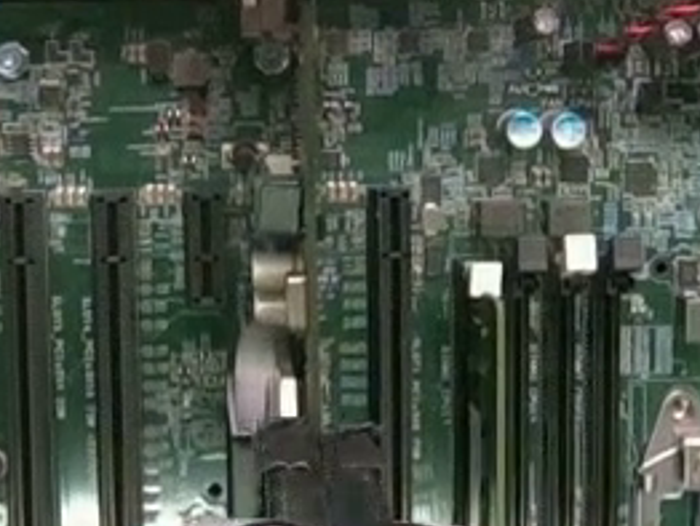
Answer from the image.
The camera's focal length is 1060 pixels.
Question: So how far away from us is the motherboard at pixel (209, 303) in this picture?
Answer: That's 23.4 cm.

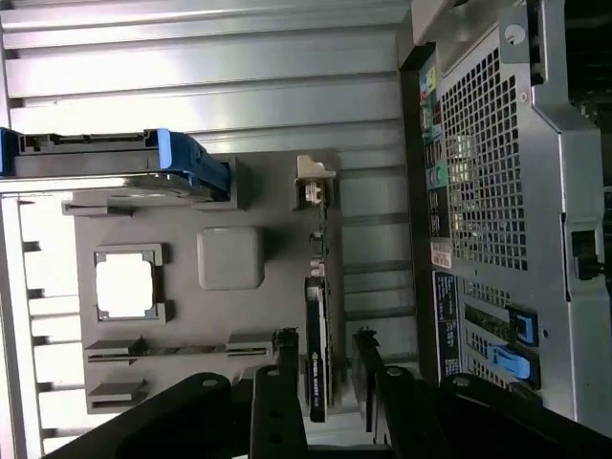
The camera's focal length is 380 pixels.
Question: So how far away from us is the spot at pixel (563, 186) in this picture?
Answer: That's 14.9 cm.

